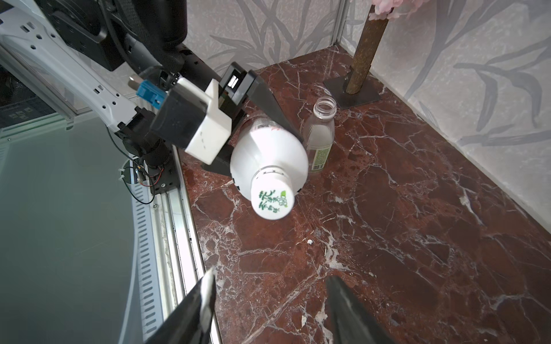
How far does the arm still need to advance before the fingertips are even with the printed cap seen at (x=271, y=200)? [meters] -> It's 0.046 m.
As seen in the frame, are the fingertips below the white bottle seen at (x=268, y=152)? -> Yes.
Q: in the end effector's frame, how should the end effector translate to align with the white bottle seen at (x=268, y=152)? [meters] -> That's 0.002 m left and 0.031 m up.
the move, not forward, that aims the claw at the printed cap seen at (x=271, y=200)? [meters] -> Just 0.001 m right and 0.014 m up.
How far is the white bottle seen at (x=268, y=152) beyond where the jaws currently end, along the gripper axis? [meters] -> 0.088 m along the approach axis.
